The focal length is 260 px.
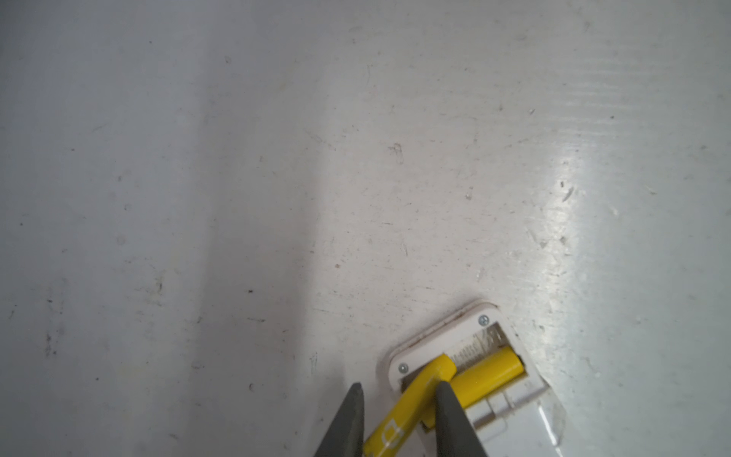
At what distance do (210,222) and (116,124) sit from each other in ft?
0.226

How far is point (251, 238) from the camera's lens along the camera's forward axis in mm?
120

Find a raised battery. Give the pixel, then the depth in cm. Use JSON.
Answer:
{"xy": [419, 389], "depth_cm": 9.5}

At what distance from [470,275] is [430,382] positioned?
43 mm

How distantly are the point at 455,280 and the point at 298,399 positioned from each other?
0.287 ft

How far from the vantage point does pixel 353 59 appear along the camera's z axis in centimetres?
11.6

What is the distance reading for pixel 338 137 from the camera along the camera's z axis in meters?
0.116

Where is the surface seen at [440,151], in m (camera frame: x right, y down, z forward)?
(0.021, -0.040, 0.111)

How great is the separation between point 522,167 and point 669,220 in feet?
0.194

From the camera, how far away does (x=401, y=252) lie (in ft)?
0.368

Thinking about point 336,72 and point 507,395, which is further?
point 336,72

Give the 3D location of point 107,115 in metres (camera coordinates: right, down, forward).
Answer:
(-0.143, -0.063, 0.129)

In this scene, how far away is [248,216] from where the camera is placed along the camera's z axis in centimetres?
12.0

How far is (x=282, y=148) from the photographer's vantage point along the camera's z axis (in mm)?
119

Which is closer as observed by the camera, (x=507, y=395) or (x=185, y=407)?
(x=507, y=395)

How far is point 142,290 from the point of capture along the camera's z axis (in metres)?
0.125

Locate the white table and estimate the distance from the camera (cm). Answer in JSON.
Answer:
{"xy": [277, 198], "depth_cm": 11.9}

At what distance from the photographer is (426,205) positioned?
0.111 metres

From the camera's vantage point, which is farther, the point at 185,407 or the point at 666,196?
the point at 185,407
